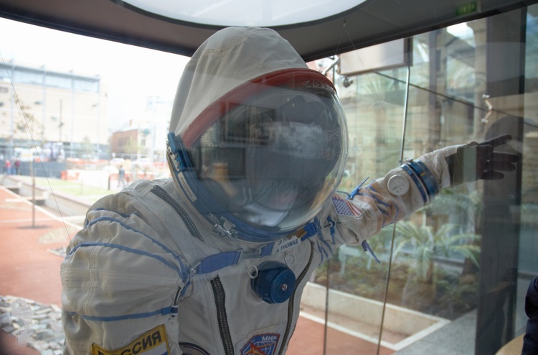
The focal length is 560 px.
Q: What's the depth of the spacesuit glove in this frame? [cm] Round it. Digits only.
A: 127
Q: What's farther from the viewpoint: the spacesuit sleeve seen at (391, 196) or the white fabric hood?
A: spacesuit sleeve
Q: What's nearer the camera in this picture, the surface at (506, 84) or the surface at (231, 126)?
A: surface at (231, 126)
Q: Range to the spacesuit helmet? [cm] Round it. Digits only.
A: 95
Q: If I'm looking through this camera, how far away is the surface at (256, 183)? [cm] Round it. Digits only.
A: 95
Q: In this picture, how far from the camera is the surface at (30, 65)? [cm] Round it. Digits only.
A: 105
Q: Next, the distance between the spacesuit helmet seen at (264, 154) and the white fabric hood seen at (228, 69). [cm] Round it. Digits only.
A: 16
Q: What is the Euclidean distance between the spacesuit sleeve seen at (391, 196) and the spacesuit glove seen at (480, 161)? [cm] Round it. Digits only.
A: 22
